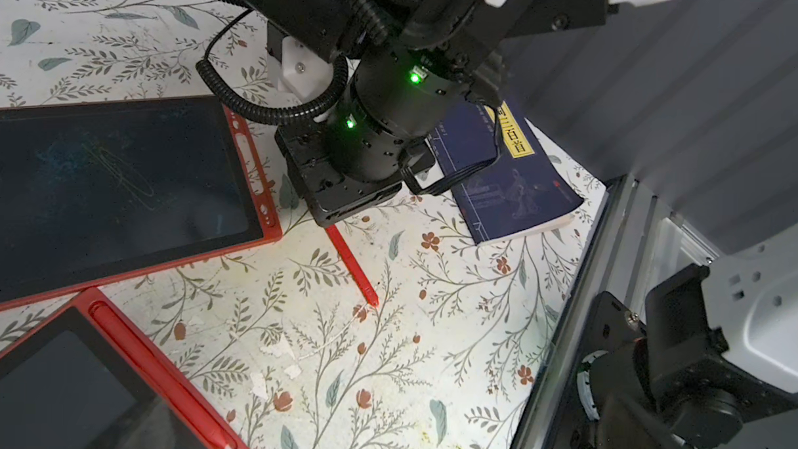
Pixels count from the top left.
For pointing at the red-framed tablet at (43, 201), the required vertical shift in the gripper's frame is down.
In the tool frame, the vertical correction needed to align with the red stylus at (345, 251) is 13.3 cm down.
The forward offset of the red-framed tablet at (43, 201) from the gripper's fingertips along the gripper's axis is 19.4 cm.
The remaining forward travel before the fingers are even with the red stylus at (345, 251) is 22.9 cm.
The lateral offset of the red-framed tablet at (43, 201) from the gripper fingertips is 22.9 cm to the left.
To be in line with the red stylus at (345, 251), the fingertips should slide 3.0 cm to the left.
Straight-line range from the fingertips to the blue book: 39.1 cm.
